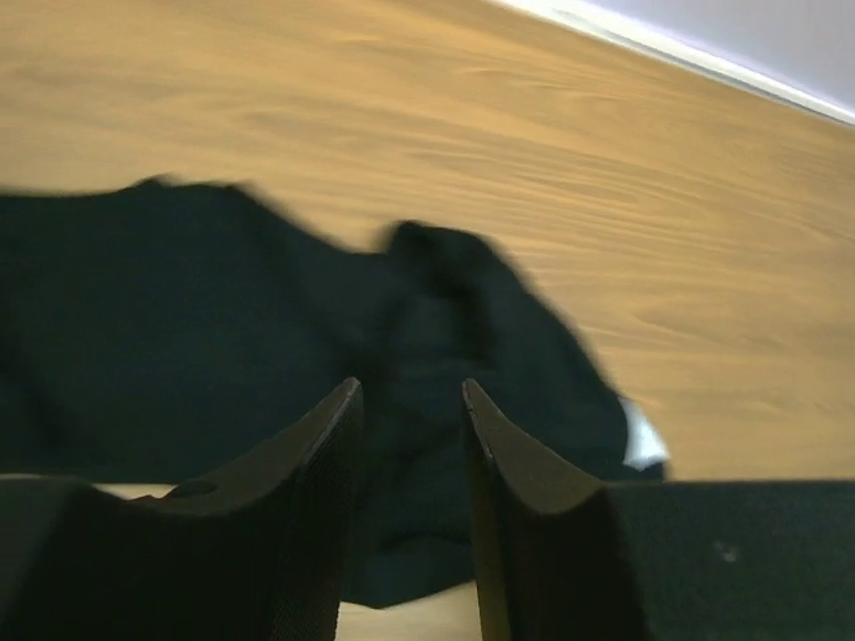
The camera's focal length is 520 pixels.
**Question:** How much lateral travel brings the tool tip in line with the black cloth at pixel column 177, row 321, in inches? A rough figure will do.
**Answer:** 5 in to the left, more or less.

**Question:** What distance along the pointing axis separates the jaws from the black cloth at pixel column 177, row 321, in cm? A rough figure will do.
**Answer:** The black cloth at pixel column 177, row 321 is 11 cm ahead.

